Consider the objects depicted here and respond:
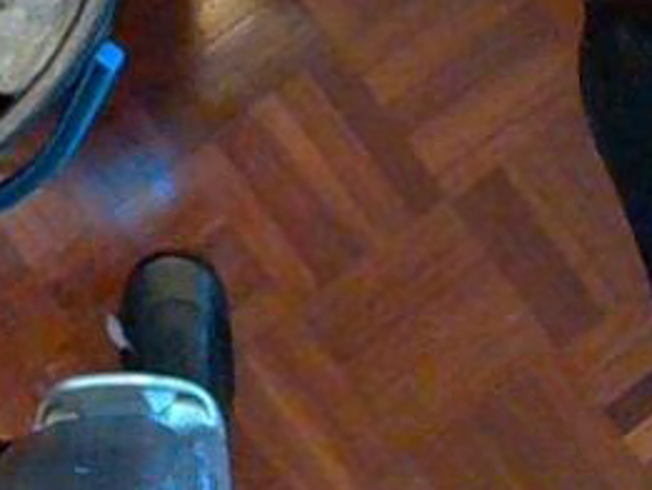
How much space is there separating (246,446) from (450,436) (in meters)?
0.134

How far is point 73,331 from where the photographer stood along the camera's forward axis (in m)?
0.652

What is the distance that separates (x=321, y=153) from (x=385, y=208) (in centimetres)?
5.6

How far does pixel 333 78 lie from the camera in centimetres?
64.0

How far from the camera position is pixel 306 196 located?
65.1 centimetres

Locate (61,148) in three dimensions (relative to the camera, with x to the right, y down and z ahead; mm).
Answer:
(-106, -38, 391)

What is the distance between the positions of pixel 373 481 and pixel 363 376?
69mm

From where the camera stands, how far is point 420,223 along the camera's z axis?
66.2 centimetres

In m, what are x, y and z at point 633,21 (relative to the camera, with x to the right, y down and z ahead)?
(0.028, -0.021, 0.092)

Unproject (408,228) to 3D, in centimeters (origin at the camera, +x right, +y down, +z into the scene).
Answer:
(5.1, -1.2, 66.1)

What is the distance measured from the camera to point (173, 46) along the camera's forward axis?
62.5 cm

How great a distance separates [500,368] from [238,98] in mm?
245

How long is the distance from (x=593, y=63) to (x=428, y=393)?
1.932 feet

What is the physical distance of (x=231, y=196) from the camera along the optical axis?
646mm

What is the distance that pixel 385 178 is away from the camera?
0.656 m

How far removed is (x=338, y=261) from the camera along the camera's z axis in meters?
0.659

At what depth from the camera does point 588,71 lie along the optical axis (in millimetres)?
103

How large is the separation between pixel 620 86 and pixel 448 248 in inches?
22.59
